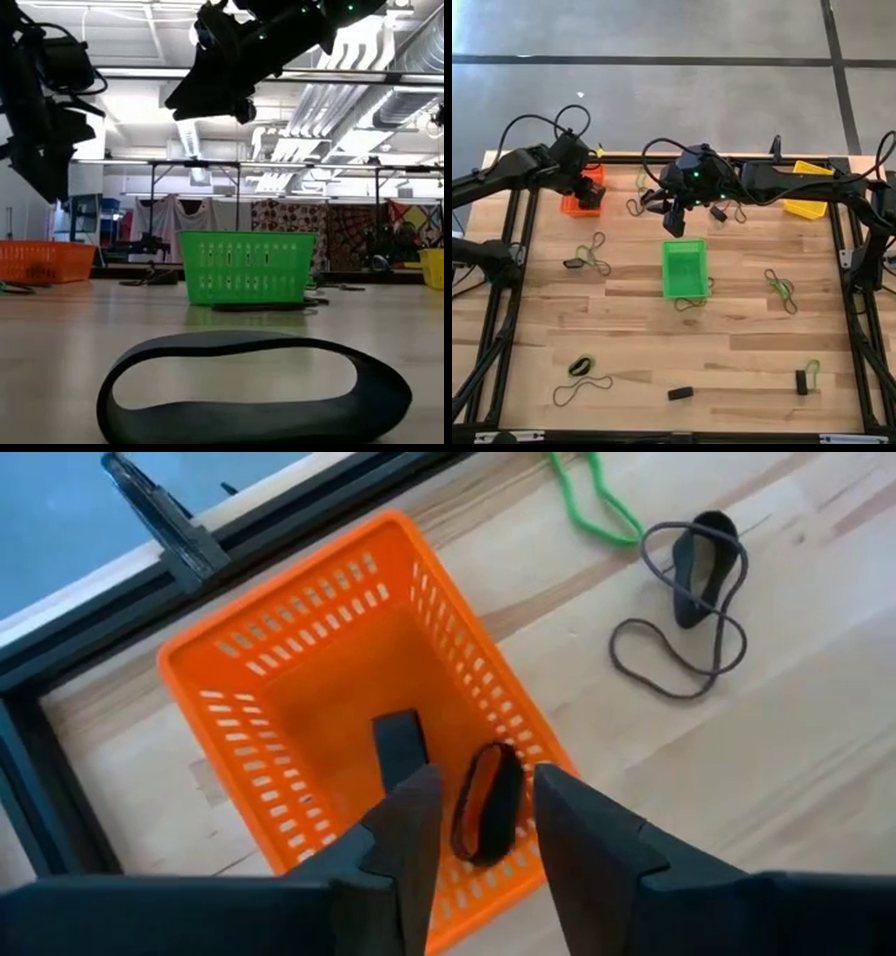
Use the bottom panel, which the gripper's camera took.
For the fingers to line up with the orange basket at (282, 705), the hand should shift 94 mm left.
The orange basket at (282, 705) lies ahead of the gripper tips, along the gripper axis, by 114 mm.
